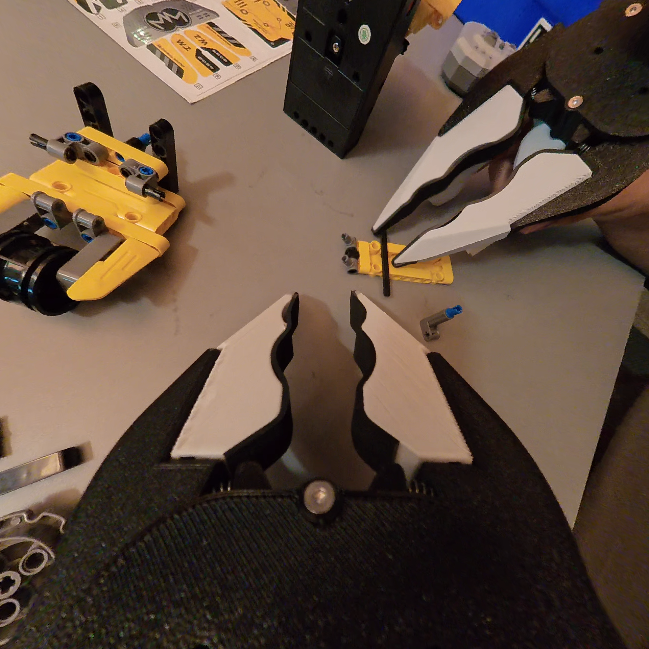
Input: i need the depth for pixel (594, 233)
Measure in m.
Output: 0.279m
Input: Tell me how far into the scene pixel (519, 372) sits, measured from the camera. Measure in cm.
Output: 19.8cm
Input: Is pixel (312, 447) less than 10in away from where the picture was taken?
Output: yes
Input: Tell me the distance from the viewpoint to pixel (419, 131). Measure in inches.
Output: 9.7in
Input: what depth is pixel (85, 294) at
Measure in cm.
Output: 10.7cm
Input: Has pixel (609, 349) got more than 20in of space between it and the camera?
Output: no
